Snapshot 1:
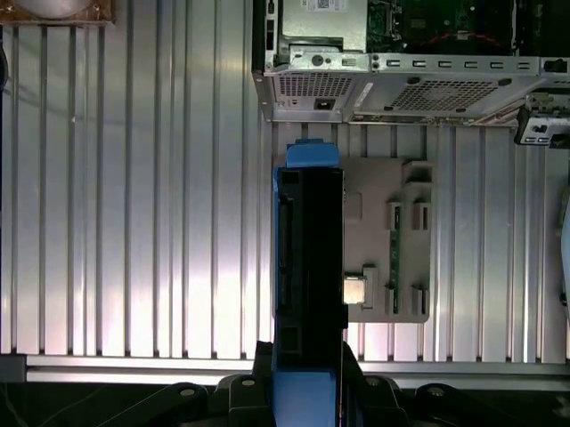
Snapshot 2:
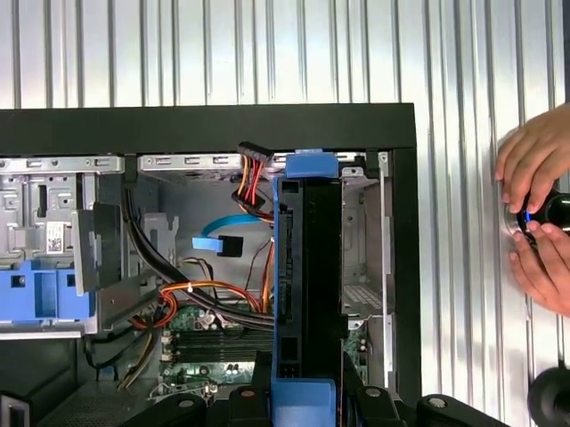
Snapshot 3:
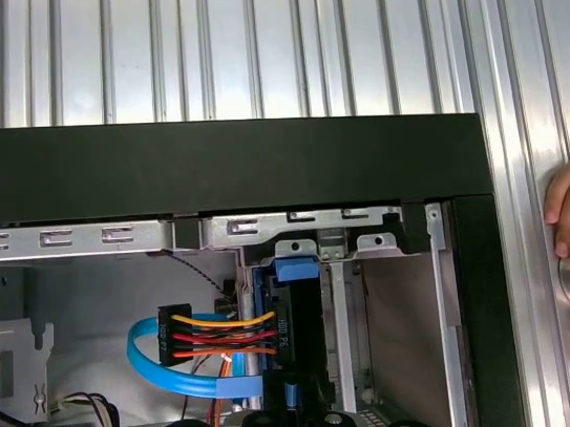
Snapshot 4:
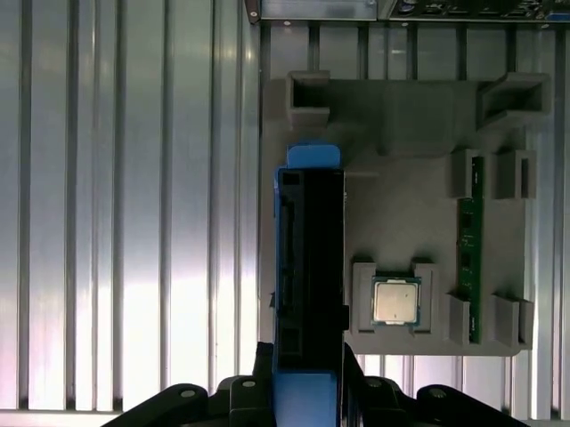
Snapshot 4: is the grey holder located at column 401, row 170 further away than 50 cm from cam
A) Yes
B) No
B
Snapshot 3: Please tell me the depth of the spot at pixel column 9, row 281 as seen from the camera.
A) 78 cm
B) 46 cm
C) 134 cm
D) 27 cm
D
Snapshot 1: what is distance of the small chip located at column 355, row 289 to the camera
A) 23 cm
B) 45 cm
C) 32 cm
B
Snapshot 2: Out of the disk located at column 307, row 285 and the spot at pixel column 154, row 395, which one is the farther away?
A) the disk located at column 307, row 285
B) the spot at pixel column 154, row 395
B
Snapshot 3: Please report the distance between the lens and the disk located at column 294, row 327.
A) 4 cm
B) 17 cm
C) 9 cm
B
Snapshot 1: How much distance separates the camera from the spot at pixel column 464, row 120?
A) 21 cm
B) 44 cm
B
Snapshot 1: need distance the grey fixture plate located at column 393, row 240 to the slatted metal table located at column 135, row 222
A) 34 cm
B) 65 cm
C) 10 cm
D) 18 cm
A
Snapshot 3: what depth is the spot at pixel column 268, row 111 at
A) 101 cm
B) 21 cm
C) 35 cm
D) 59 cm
C
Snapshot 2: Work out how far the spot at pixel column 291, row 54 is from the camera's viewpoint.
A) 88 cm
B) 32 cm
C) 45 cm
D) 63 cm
C
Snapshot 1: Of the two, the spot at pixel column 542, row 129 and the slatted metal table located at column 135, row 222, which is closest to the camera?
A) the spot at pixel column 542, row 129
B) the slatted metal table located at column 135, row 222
A
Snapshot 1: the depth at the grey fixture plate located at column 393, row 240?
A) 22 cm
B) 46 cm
B
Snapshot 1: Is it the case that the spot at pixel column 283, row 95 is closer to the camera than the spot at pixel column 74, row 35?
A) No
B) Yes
B
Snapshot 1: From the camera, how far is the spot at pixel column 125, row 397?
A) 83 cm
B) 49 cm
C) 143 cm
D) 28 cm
B
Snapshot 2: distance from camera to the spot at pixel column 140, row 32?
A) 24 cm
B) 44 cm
B
